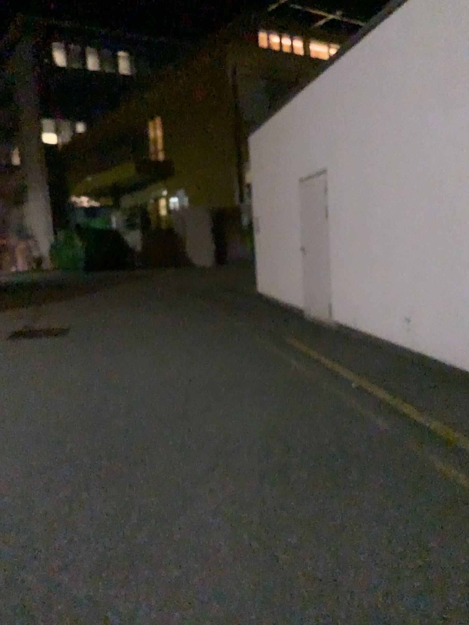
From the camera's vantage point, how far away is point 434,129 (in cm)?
459

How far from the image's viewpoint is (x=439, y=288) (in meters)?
4.78

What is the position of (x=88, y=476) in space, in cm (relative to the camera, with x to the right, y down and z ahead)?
(-86, 100, 313)

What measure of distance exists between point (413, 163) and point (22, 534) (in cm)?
430

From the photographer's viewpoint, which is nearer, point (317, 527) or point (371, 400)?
point (317, 527)

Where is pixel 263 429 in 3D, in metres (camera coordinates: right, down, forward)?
(0.21, 0.87, 3.74)

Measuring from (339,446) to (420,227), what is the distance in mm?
2445

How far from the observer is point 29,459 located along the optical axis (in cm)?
340

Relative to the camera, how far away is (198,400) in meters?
4.44

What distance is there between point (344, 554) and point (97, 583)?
1.05 metres

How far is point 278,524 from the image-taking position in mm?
2553

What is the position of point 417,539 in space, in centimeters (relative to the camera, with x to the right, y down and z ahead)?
(83, 106, 241)

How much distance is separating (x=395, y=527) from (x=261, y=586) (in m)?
0.76

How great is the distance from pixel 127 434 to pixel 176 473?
763 millimetres

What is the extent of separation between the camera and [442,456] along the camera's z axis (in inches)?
127

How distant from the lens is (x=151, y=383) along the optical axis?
4.97 meters

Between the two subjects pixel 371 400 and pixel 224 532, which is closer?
pixel 224 532

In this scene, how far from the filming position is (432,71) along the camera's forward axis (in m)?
4.63

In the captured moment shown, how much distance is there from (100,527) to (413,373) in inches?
130

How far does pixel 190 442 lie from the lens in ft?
11.7
